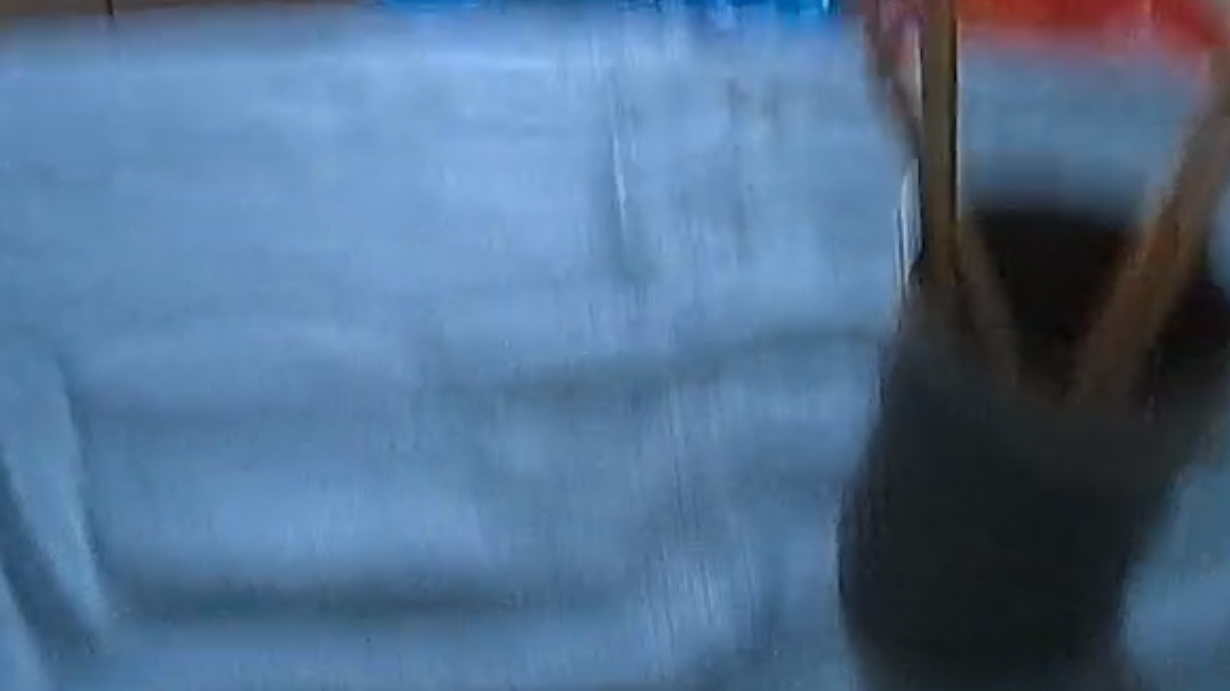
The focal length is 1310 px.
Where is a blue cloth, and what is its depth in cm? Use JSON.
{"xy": [255, 418], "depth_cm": 35.0}
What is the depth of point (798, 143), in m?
0.487
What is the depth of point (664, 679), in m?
0.307
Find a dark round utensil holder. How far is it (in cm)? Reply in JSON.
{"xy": [997, 514], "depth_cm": 27.3}
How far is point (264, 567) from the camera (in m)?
0.314
